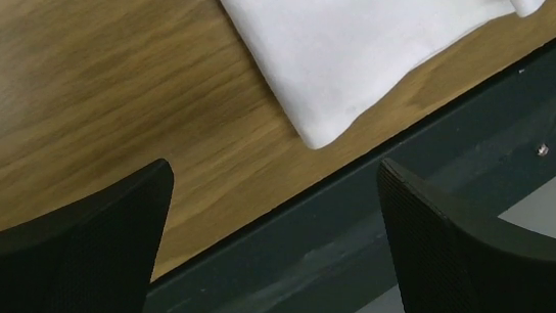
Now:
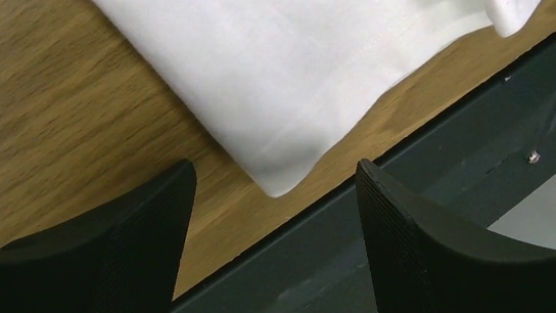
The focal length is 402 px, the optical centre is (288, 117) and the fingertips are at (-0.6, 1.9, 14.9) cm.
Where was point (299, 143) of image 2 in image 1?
[340, 101]
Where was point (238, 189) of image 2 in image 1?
[283, 142]
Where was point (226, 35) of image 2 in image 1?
out of view
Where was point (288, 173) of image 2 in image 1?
[328, 128]
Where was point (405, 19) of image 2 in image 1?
[436, 2]
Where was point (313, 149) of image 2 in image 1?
[351, 107]
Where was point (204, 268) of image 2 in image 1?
[245, 215]
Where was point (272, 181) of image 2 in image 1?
[314, 134]
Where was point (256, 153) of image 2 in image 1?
[303, 108]
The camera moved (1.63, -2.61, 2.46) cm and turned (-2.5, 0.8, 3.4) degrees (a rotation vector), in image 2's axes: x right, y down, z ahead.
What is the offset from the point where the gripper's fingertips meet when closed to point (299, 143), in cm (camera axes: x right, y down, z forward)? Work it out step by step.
In image 1: (340, 101)
Lens distortion: small
Corrected for the turn = (340, 101) rotated by (2.5, -0.8, -3.4) degrees = (333, 81)
Disparity in y = 81 − 143 = -62 px
Pixels from centre = 81 − 117 = -36 px
Depth = (focal length × move down − pixels from centre × move ahead) / disparity = (402 × (-2.61) − (-36) × 2.46) / (-62) = (-1049.22 − (-88.56)) / (-62) = -960.66 / (-62) = 15.5 cm
Right of the camera = (x − centre x) × depth / focal length = (299 − 288) × 15.5 / 402 = 0.4 cm
Down from the camera = (y − centre y) × depth / focal length = (143 − 117) × 15.5 / 402 = 1.0 cm
Offset = (right, down, depth) − fingertips = (0.4, 1.0, 15.5) − (-0.6, 1.9, 14.9) = (1.0, -0.9, 0.6) cm
Would closing now pinch that exact spot? maybe
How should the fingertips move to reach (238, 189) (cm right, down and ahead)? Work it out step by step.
In image 1: (283, 142)
Lens distortion: small
Corrected for the turn = (283, 142) rotated by (2.5, -0.8, -3.4) degrees = (278, 125)
Disparity in y = 125 − 189 = -64 px
Pixels from centre = 125 − 117 = 8 px
Depth = (focal length × move down − pixels from centre × move ahead) / disparity = (402 × (-2.61) − 8 × 2.46) / (-64) = (-1049.22 − 19.68) / (-64) = -1068.9 / (-64) = 16.7 cm
Right of the camera = (x − centre x) × depth / focal length = (238 − 288) × 16.7 / 402 = -2.1 cm
Down from the camera = (y − centre y) × depth / focal length = (189 − 117) × 16.7 / 402 = 3.0 cm
Offset = (right, down, depth) − fingertips = (-2.1, 3.0, 16.7) − (-0.6, 1.9, 14.9) = (-1.5, 1.1, 1.8) cm
Would closing now pinch that exact spot? no
